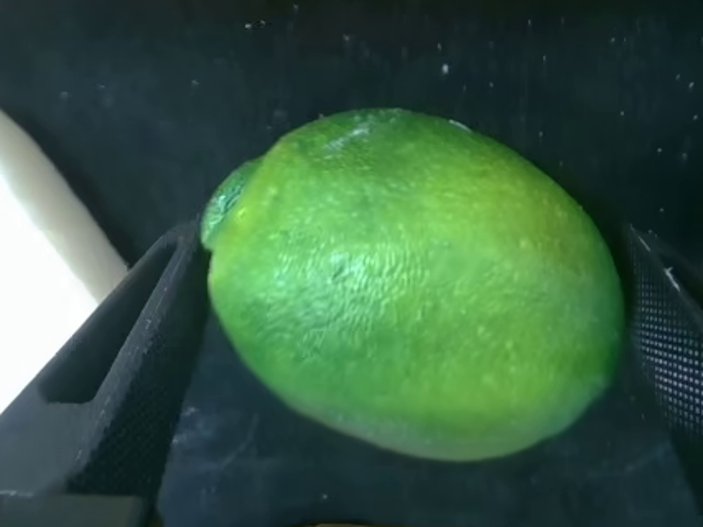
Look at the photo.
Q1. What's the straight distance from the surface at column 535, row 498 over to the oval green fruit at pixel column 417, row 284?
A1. 11.5 centimetres or so.

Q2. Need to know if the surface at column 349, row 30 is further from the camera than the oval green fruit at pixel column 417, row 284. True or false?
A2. True

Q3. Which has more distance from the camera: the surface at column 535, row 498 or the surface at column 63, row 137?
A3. The surface at column 535, row 498 is farther.

